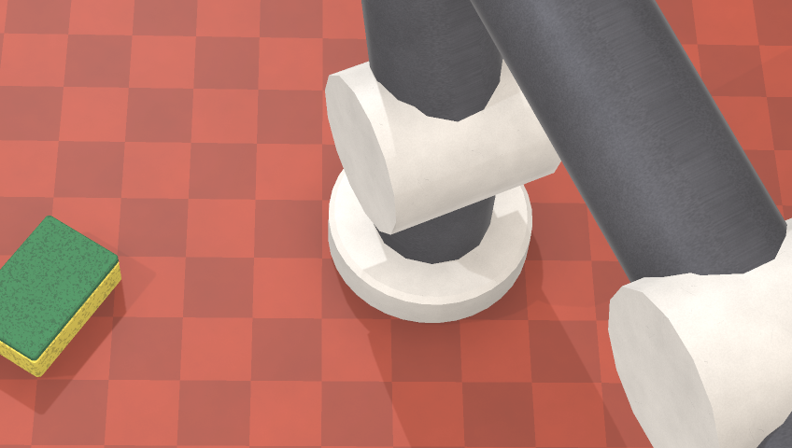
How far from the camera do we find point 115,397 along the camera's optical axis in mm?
1228

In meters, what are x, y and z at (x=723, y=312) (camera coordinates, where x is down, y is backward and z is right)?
(0.043, -0.881, 0.158)

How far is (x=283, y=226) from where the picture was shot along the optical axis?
4.271 ft

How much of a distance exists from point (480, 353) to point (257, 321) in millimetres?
155

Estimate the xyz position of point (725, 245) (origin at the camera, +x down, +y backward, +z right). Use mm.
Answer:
(10, -900, 162)

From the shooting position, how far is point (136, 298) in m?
1.267

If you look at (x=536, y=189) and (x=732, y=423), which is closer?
(x=732, y=423)

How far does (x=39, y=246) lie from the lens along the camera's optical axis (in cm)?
124.7

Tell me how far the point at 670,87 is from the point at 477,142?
0.758 feet

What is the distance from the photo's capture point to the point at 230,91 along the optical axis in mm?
1358

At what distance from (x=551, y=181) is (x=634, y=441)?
0.689 ft

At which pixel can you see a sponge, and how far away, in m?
(51, 292), 1.229 m

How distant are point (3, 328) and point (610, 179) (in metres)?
0.480

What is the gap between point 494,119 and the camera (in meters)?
1.131

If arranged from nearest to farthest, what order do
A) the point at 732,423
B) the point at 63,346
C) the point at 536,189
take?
the point at 732,423, the point at 63,346, the point at 536,189

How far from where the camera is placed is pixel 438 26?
3.534 feet

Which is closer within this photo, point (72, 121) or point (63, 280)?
point (63, 280)

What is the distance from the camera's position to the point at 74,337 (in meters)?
1.249
